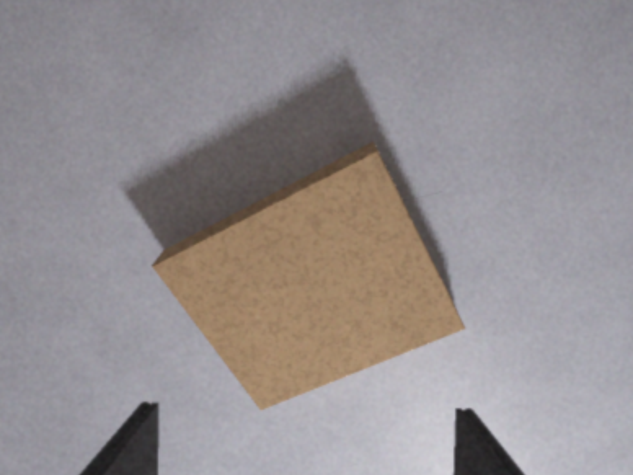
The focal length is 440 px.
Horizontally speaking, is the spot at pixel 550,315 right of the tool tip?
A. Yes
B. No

A.

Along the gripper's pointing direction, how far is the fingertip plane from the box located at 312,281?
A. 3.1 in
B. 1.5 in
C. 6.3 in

C.

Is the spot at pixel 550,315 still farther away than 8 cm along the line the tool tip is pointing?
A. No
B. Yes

B.

